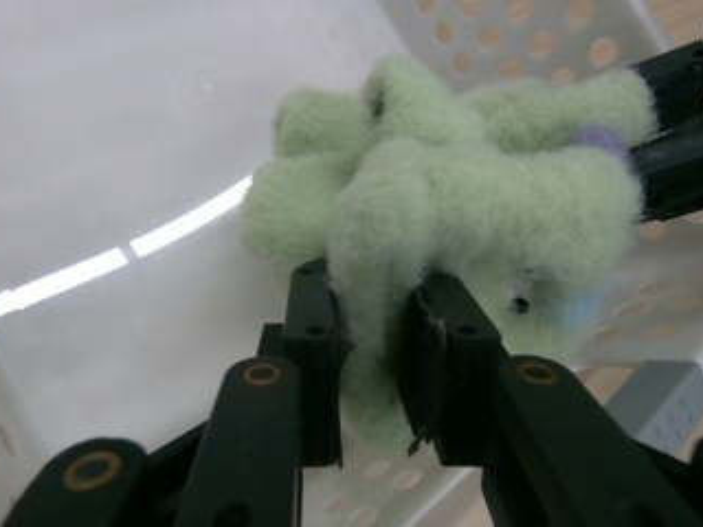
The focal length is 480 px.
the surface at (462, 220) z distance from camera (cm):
8
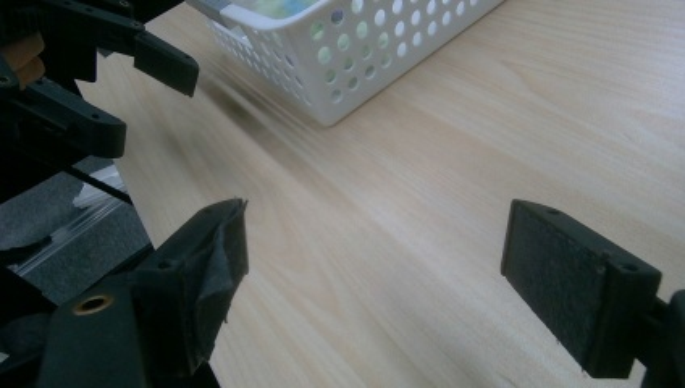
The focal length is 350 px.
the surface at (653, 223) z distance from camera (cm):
15
